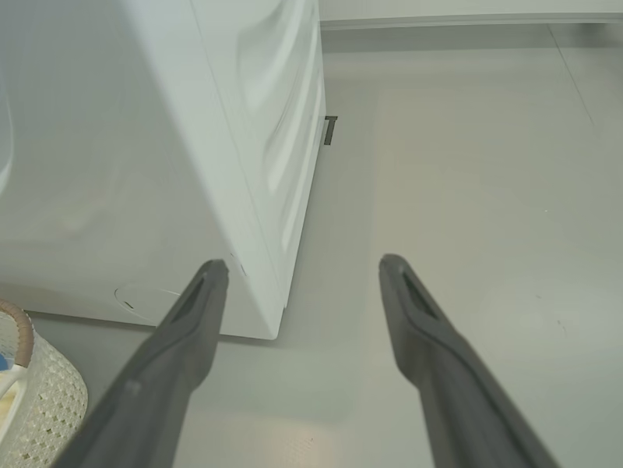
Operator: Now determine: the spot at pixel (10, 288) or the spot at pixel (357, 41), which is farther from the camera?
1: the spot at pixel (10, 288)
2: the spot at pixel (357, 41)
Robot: 2: the spot at pixel (357, 41)
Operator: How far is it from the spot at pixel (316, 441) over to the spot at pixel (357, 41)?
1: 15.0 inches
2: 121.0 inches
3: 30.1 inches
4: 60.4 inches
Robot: 3: 30.1 inches
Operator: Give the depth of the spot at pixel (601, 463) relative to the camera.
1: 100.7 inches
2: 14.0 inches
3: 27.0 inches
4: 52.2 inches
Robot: 2: 14.0 inches
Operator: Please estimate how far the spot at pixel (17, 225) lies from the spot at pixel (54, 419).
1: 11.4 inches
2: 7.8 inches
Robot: 2: 7.8 inches
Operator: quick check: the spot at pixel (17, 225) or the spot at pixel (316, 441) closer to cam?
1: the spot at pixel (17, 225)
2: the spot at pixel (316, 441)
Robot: 1: the spot at pixel (17, 225)
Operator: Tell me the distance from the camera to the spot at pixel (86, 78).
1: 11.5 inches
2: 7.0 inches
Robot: 2: 7.0 inches
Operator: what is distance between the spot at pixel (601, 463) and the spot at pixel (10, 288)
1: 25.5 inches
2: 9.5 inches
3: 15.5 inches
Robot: 1: 25.5 inches
